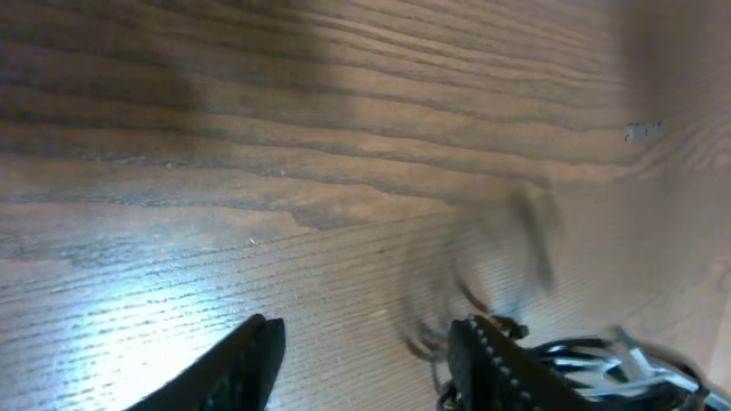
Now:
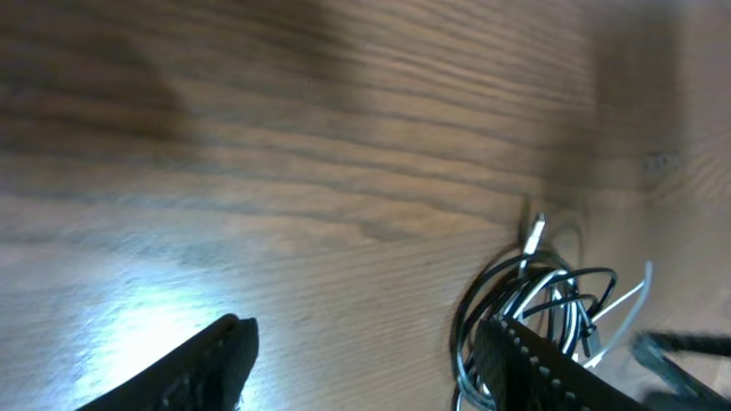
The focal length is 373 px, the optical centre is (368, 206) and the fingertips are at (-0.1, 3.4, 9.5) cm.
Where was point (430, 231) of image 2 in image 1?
[378, 216]
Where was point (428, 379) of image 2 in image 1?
[391, 375]
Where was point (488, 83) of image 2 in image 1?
[435, 50]
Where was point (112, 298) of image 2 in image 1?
out of view
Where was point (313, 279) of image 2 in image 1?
[241, 274]
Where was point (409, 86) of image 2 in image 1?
[340, 55]
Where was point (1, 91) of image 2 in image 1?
out of view
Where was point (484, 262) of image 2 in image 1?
[449, 248]
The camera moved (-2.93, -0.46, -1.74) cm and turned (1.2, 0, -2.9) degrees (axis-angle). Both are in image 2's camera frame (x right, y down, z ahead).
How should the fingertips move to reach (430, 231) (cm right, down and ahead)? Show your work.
In image 1: (378, 216)
Lens distortion: small
Corrected for the turn = (378, 216) rotated by (-1.2, 0, 2.9) degrees = (377, 224)
Disparity in x = 377 - 430 = -53 px
Pixels from centre = 377 - 368 = 9 px
Depth = (focal length * move right - pixels from centre * move ahead) / disparity = (373 * (-2.93) - 9 * (-1.74)) / (-53) = (-1092.89 - (-15.66)) / (-53) = -1077.23 / (-53) = 20.3 cm
Right of the camera = (x - centre x) * depth / focal length = (430 - 368) * 20.3 / 373 = 3.4 cm
Down from the camera = (y - centre y) * depth / focal length = (231 - 206) * 20.3 / 373 = 1.4 cm
From the fingertips = (right, down, depth) - fingertips = (3.4, 1.4, 20.3) - (-0.1, 3.4, 9.5) = (3.5, -2.0, 10.8) cm
Would closing now pinch that exact spot? no
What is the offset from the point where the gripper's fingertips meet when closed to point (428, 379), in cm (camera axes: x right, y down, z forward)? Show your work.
In image 1: (391, 375)
Lens distortion: small
Corrected for the turn = (391, 375) rotated by (-1.2, 0, 2.9) degrees = (382, 385)
Disparity in x = 382 - 428 = -46 px
Pixels from centre = 382 - 368 = 14 px
Depth = (focal length * move right - pixels from centre * move ahead) / disparity = (373 * (-2.93) - 14 * (-1.74)) / (-46) = (-1092.89 - (-24.36)) / (-46) = -1068.53 / (-46) = 23.2 cm
Right of the camera = (x - centre x) * depth / focal length = (428 - 368) * 23.2 / 373 = 3.7 cm
Down from the camera = (y - centre y) * depth / focal length = (379 - 206) * 23.2 / 373 = 10.8 cm
From the fingertips = (right, down, depth) - fingertips = (3.7, 10.8, 23.2) - (-0.1, 3.4, 9.5) = (3.8, 7.4, 13.7) cm
Would closing now pinch that exact spot? no
